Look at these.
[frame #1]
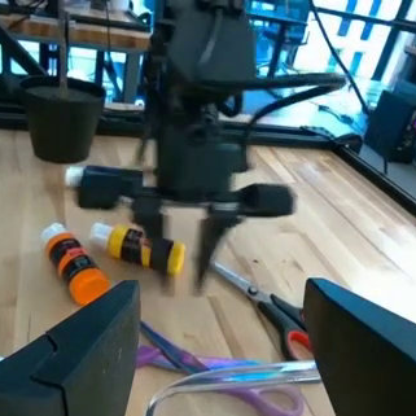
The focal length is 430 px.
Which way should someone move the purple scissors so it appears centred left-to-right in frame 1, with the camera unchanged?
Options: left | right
left
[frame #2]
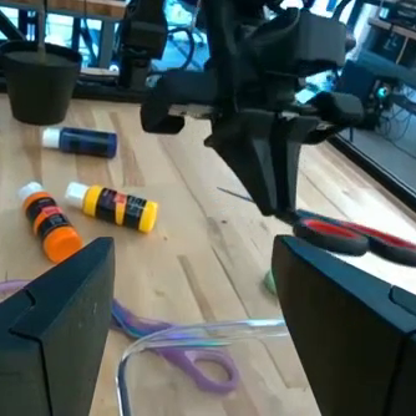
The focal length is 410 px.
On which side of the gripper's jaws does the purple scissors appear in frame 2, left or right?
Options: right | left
left
